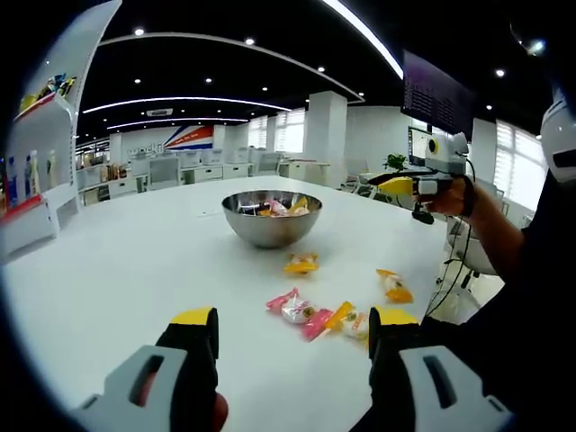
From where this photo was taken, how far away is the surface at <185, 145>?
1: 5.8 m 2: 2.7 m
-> 1
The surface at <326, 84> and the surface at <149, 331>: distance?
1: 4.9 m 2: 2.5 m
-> 1
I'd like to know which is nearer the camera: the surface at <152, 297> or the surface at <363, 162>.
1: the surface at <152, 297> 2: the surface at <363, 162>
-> 1
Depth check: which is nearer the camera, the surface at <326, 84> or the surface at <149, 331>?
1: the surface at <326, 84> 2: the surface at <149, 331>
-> 2
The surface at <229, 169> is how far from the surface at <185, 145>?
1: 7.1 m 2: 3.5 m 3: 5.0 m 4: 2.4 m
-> 3
